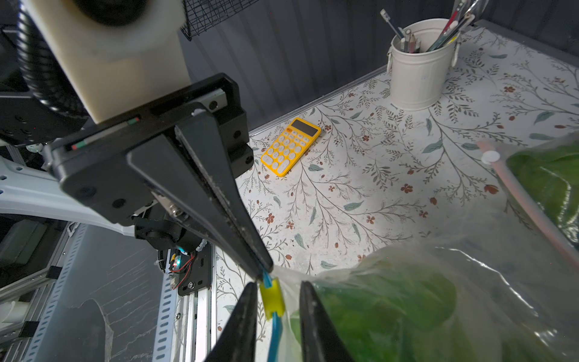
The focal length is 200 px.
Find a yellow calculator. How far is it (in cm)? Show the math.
Position in the image: (298, 136)
Endpoints: (270, 169), (310, 123)
Size in the image = sqrt((310 - 270)^2 + (169 - 123)^2) = 61 px
True size: about 13.8 cm
Distance = focal length * true size / size in the image = 200 * 13.8 / 61 = 45.2 cm
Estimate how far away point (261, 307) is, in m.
0.33
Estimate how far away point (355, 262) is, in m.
0.31
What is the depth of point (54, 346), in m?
0.45
